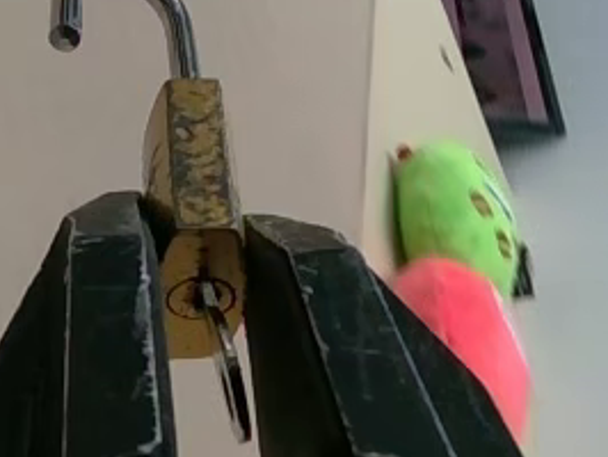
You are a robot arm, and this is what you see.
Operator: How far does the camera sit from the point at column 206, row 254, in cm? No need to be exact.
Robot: 10 cm from the camera.
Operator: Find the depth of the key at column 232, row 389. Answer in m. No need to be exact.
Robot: It's 0.12 m away.
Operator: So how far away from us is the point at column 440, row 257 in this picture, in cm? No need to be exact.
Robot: About 41 cm from the camera.
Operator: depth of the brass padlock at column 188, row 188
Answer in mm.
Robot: The camera is 102 mm from the brass padlock at column 188, row 188.
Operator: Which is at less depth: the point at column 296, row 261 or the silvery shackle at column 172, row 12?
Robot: Going with the point at column 296, row 261.
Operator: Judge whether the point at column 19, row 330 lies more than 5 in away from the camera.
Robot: No
